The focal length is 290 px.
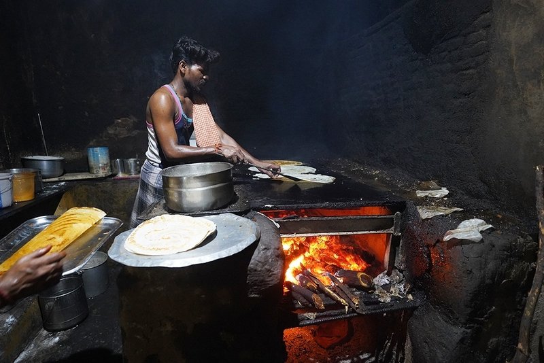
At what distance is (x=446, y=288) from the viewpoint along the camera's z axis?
7.32 ft

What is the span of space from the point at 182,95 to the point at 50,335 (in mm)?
2901

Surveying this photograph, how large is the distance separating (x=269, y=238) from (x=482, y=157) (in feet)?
7.21

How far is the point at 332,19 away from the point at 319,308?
245 inches

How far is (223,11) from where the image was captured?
632 centimetres

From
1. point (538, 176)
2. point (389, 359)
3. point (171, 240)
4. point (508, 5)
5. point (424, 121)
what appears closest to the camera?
point (171, 240)

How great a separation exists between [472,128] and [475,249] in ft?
4.37

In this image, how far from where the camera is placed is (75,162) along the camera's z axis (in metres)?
5.71

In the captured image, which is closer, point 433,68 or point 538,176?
point 538,176

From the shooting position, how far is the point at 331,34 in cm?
645

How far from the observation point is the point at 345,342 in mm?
3123

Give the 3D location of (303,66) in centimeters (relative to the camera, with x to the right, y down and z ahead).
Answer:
(80, -291, 720)

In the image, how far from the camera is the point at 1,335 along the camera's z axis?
2.54 meters

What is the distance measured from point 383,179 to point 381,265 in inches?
48.1

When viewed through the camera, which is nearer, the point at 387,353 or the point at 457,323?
the point at 457,323

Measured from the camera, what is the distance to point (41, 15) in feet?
17.2

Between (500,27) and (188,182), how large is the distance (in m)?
2.87

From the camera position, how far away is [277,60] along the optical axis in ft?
22.9

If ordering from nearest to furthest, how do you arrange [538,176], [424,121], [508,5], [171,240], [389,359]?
[171,240] → [538,176] → [508,5] → [389,359] → [424,121]

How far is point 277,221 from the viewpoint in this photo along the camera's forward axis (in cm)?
257

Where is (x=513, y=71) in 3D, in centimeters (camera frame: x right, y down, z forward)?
(196, -90, 232)

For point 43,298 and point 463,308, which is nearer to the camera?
point 463,308

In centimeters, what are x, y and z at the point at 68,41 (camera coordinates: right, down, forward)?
(-390, -267, 546)
